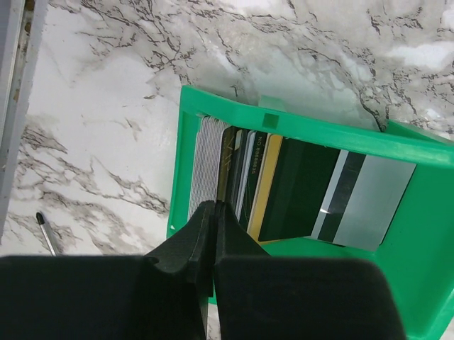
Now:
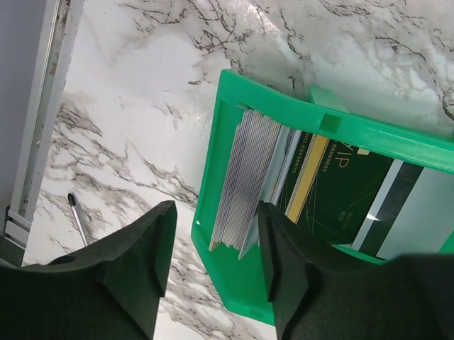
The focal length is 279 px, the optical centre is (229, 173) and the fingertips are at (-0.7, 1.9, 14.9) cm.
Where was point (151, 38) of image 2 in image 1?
[107, 60]
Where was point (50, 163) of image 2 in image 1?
[16, 184]
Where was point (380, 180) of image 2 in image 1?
[329, 173]
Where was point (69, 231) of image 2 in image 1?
[39, 252]
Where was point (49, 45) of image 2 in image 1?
[11, 73]
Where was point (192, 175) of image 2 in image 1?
[155, 182]
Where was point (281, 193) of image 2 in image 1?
[245, 192]
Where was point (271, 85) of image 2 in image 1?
[218, 94]
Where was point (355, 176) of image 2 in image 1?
[308, 171]
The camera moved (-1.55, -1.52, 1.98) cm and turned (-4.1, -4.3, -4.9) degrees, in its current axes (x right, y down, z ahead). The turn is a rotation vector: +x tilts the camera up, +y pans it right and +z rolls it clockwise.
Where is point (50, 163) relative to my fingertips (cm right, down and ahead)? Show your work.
Match in image 1: (16, 184)
Lens distortion: small
With the camera's turn undone = (16, 184) rotated by (4.1, 4.3, 4.9) degrees = (48, 148)
Parallax in y = 148 − 163 = -15 px
Pixels from centre = 148 − 173 = -25 px
Depth = (focal length × move down − pixels from centre × move ahead) / parallax = (279 × (-1.52) − (-25) × 1.98) / (-15) = (-424.08 − (-49.5)) / (-15) = -374.58 / (-15) = 25.0 cm
Right of the camera ≈ -16.3 cm
Down from the camera ≈ -0.9 cm
From the fingertips = (right, down, depth) − fingertips = (-16.3, -0.9, 25.0) − (-0.7, 1.9, 14.9) = (-15.6, -2.8, 10.1) cm
Is that point where the fingertips would close? no
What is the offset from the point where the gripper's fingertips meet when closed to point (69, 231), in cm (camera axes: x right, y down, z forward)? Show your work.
Match in image 1: (39, 252)
Lens distortion: small
With the camera's turn undone = (39, 252) rotated by (4.1, 4.3, 4.9) degrees = (66, 213)
Parallax in y = 213 − 231 = -18 px
Pixels from centre = 213 − 173 = 40 px
Depth = (focal length × move down − pixels from centre × move ahead) / parallax = (279 × (-1.52) − 40 × 1.98) / (-18) = (-424.08 − 79.2) / (-18) = -503.28 / (-18) = 28.0 cm
Right of the camera ≈ -16.3 cm
Down from the camera ≈ 5.9 cm
From the fingertips = (right, down, depth) − fingertips = (-16.3, 5.9, 28.0) − (-0.7, 1.9, 14.9) = (-15.6, 4.0, 13.1) cm
Is that point where the fingertips would close? no
